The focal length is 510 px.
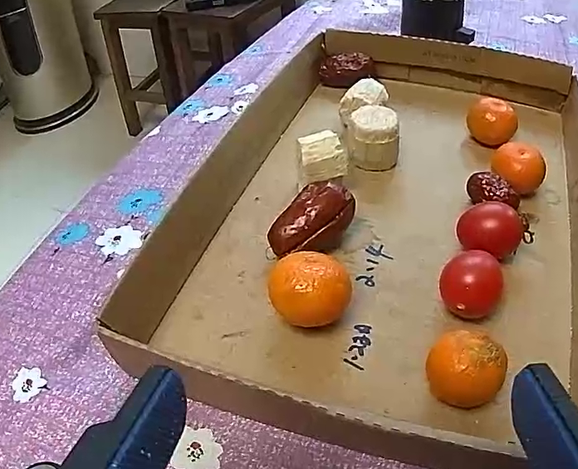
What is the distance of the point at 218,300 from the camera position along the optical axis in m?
0.248

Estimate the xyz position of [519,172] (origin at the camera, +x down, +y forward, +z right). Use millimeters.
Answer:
(-36, 270, 131)

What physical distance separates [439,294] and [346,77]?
0.671 ft

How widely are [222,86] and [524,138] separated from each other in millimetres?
230

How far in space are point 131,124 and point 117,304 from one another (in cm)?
162.5

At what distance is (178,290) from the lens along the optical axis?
10.04 inches

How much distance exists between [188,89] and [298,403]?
1.477m

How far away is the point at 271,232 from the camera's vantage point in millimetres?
253

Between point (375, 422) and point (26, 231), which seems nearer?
point (375, 422)

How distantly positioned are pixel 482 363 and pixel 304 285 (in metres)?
0.079

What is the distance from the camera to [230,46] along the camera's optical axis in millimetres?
1342

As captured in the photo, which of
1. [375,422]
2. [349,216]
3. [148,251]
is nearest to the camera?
[375,422]

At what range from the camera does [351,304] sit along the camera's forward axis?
0.239 meters

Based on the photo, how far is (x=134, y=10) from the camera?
53.75 inches

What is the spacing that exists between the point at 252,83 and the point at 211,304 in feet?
0.643

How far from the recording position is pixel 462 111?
1.160 feet

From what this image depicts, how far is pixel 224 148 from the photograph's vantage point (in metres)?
0.285

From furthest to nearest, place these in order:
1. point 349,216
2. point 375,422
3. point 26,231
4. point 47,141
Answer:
point 47,141
point 26,231
point 349,216
point 375,422

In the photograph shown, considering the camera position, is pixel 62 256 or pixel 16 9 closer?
pixel 62 256

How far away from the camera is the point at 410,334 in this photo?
0.735 ft

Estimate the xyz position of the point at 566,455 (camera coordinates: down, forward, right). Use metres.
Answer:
(0.041, 0.077, 0.049)

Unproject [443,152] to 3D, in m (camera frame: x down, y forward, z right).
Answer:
(-0.054, 0.318, 0.099)

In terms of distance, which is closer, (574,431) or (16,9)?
(574,431)
